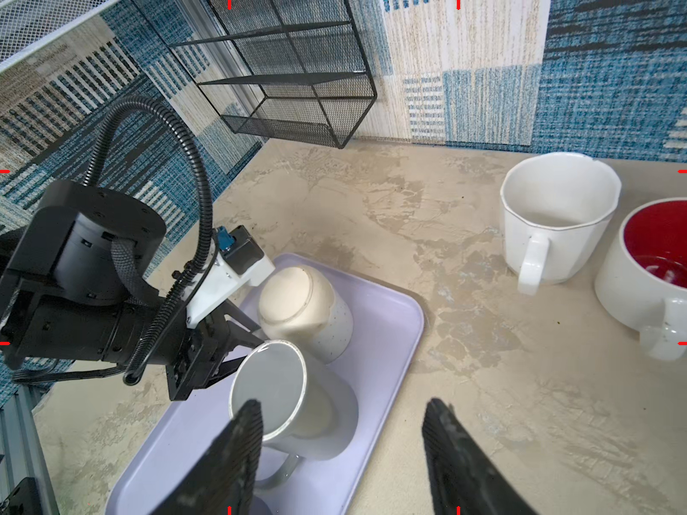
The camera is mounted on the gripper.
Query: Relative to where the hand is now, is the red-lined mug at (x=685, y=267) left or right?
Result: right
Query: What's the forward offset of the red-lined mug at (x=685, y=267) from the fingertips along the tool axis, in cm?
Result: 16.8
